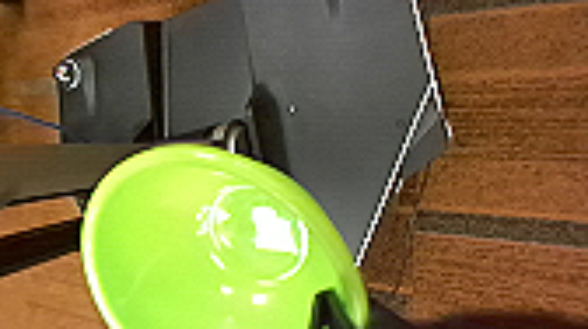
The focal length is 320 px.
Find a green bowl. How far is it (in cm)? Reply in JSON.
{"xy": [218, 236], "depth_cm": 16.3}
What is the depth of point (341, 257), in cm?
11.8
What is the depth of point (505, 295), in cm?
62.9
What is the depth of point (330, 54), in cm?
41.9
